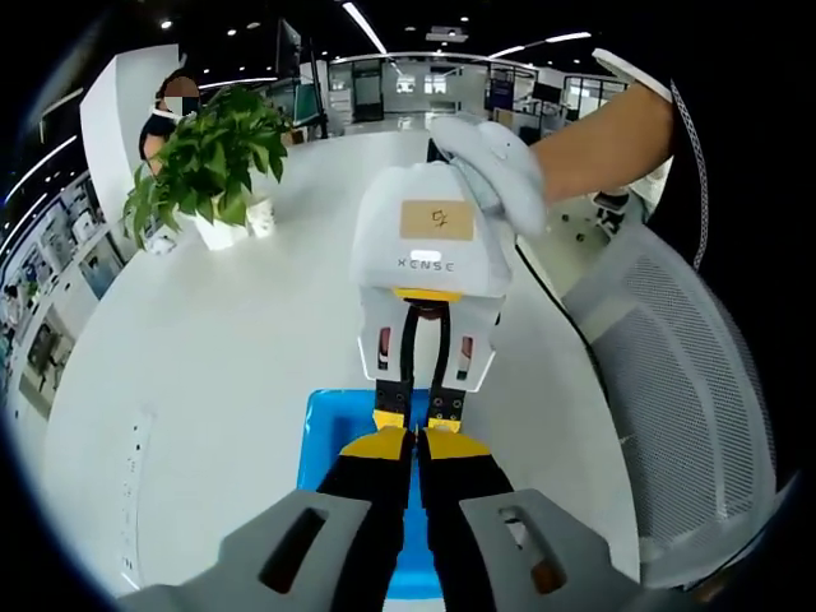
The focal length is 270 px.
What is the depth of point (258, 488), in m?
0.181
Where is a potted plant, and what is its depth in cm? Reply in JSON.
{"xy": [217, 145], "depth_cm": 28.1}
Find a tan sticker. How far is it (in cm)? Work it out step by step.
Location: (429, 219)
Edges: (400, 220), (473, 220)
Apparent size = 473 - 400 = 73 px
True size ~ 2.6 cm
Distance = focal length * true size / apparent size = 270 * 2.6 / 73 = 9.6 cm
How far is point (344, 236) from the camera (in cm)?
47.3
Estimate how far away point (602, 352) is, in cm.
30.2
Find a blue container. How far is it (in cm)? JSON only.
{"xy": [338, 415], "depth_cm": 23.0}
